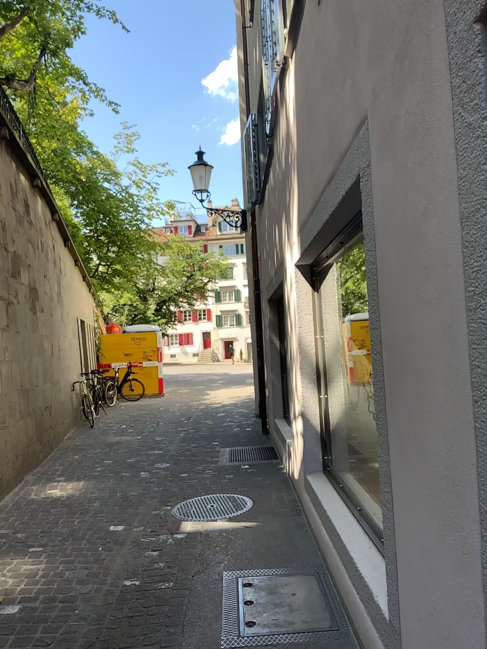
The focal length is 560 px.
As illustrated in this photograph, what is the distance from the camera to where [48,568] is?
376cm

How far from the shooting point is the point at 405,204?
1610 millimetres

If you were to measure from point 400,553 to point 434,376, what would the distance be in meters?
0.72

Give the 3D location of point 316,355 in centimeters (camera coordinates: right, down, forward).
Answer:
(65, 28, 499)

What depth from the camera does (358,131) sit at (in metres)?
2.09

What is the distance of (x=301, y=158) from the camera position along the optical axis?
3.97 m

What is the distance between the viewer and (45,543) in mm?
4212

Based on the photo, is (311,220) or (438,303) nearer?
(438,303)

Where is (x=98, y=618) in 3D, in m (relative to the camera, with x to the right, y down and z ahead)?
(-0.80, 1.62, 3.09)

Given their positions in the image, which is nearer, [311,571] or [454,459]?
[454,459]

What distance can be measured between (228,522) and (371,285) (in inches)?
119

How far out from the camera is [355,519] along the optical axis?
293 cm

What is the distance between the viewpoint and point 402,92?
1.57 m

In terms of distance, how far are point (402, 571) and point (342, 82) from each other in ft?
6.06

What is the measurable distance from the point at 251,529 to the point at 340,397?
48.1 inches

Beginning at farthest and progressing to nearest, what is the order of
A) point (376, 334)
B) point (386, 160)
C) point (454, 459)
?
point (376, 334), point (386, 160), point (454, 459)

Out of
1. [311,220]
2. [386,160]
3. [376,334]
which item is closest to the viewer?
[386,160]

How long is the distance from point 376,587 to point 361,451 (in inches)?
57.9

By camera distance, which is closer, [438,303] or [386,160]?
[438,303]

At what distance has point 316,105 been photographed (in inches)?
120

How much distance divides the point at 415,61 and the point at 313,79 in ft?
5.68

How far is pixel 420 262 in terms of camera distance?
1.51m

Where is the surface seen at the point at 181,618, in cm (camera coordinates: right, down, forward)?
(-33, 157, 300)
